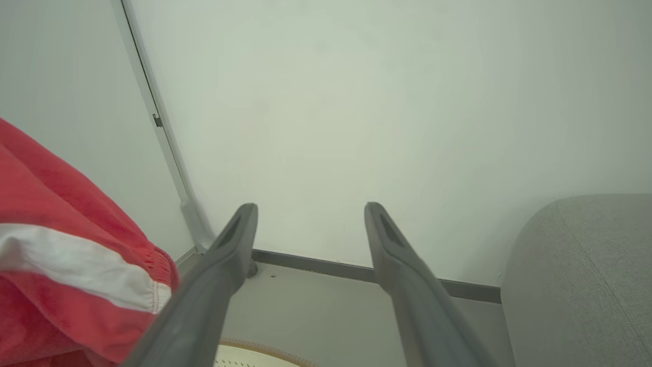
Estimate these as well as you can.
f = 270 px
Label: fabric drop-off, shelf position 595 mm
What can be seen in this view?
There is a piece of striped fabric, a rounded grey piece that looks upholstered, a pale wall with a dark skirting strip, a grey floor, part of a round-edged object at the bottom, and two gripper fingers.
Given the spot at pixel (174, 73) and the spot at pixel (443, 203), return the one closer to the camera.
The spot at pixel (443, 203)
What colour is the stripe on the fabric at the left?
The stripe is white.
Okay, the spot at pixel (80, 10) versus the spot near (269, 362): which one's closer to the camera?
The spot near (269, 362)
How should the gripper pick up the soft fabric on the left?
Pinch a fold gently and lift slowly.
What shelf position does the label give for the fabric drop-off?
595 mm
If I'm looking through this camera, how far away is the spot at pixel (77, 299)?
Approx. 13.7 cm
Judging from the image, how far is the spot at pixel (174, 73) from the spot near (269, 362)?
Approx. 71.6 cm
